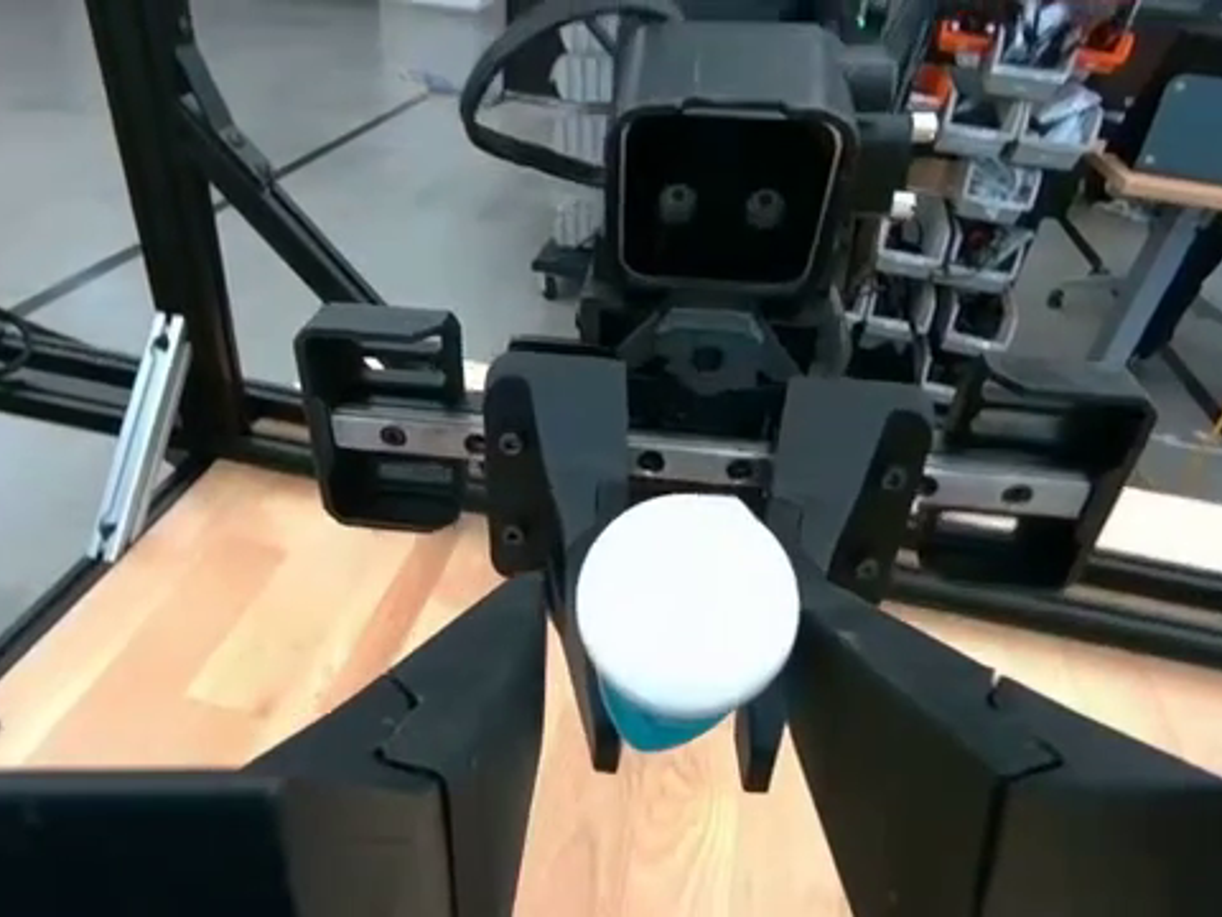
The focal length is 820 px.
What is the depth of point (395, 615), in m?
0.467
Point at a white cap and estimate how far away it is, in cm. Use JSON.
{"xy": [686, 582], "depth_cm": 8.0}
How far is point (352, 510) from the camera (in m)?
0.204
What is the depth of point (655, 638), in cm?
7.9
